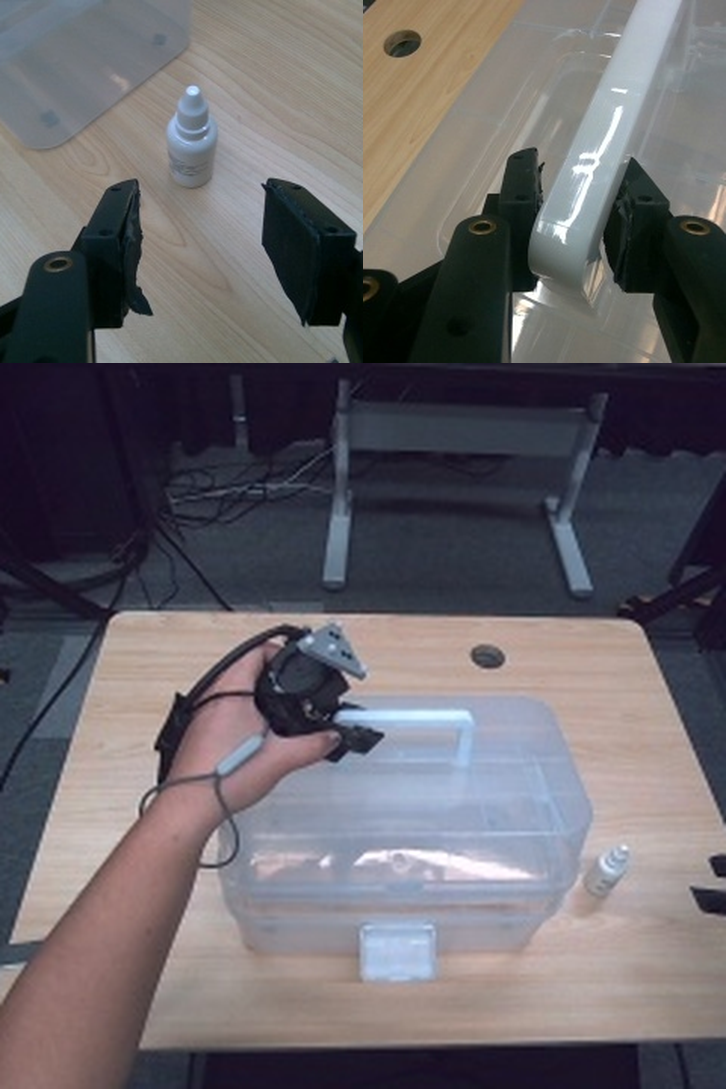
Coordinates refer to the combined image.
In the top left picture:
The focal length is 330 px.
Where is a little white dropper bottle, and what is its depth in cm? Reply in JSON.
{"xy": [192, 139], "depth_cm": 18.4}
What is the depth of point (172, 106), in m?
0.262
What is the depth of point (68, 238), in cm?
21.8
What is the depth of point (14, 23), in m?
0.158
